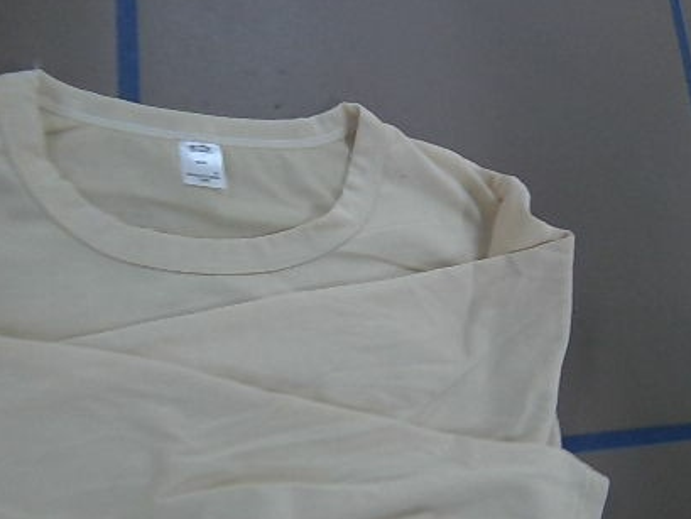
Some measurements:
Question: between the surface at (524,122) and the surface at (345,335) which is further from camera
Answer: The surface at (524,122)

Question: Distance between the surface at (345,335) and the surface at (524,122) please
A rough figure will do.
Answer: 19cm

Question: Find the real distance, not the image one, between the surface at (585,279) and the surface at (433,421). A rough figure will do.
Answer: 14cm

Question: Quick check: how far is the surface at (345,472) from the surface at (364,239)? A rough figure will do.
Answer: 12cm

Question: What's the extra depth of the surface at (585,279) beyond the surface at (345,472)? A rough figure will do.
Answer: 10cm

